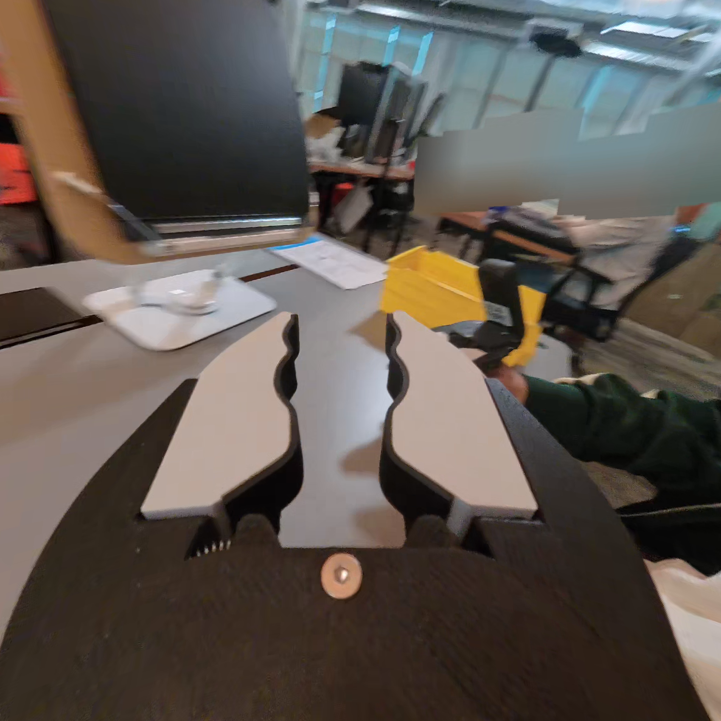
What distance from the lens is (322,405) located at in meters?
0.419

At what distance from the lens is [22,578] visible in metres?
0.217

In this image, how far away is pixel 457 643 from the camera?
4.6 cm

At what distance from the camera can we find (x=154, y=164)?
1.026ft

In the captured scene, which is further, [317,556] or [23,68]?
[23,68]

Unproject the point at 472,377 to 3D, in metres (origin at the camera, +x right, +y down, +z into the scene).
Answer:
(0.031, 0.004, 0.096)

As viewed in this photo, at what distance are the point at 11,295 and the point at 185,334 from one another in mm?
220

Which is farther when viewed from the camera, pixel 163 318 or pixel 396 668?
pixel 163 318

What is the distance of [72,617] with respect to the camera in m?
0.050

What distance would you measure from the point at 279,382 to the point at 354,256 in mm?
872

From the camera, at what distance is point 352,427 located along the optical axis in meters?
0.407

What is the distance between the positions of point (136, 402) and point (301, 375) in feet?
0.615

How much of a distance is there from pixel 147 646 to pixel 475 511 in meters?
0.053

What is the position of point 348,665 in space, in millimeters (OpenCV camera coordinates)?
(-2, 37, 44)

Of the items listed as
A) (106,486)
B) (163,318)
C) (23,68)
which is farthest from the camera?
(163,318)

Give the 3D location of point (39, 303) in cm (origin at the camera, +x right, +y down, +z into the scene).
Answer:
(-41.2, -7.4, 42.0)

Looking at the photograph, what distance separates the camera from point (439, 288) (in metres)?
0.594

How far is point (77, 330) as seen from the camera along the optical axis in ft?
1.314

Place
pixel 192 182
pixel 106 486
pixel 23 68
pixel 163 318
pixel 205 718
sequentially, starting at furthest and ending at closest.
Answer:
pixel 163 318, pixel 192 182, pixel 23 68, pixel 106 486, pixel 205 718

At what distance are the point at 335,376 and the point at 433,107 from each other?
5.068 ft

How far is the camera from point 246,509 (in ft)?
0.219

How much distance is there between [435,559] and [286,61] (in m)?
0.601

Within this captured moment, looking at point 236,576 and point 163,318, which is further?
point 163,318
